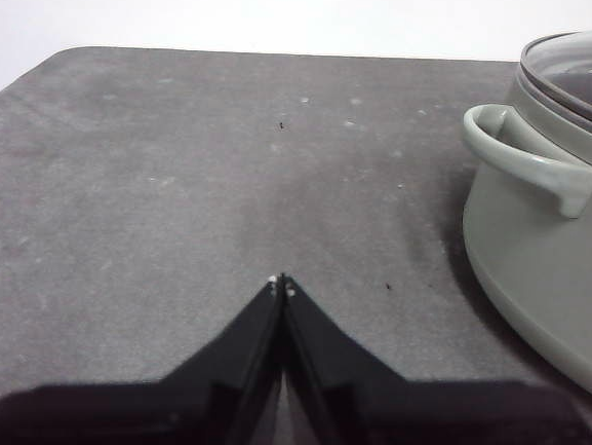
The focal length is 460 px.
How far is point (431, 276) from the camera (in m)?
0.314
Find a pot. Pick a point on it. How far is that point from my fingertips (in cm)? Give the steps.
Where the fingertips would meet: pixel (281, 292), depth ≈ 13.3 cm
Pot: pixel (530, 250), depth ≈ 23.2 cm
Forward = object depth − fingertip depth = 23.2 − 13.3 = 9.9 cm
Right of the fingertips ≈ 12.3 cm
Down from the fingertips ≈ -0.1 cm
Total distance = √(forward² + right² + down²) = √(9.9² + 12.3² + (-0.1)²) = 15.8 cm
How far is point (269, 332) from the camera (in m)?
0.100
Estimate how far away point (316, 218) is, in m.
0.367
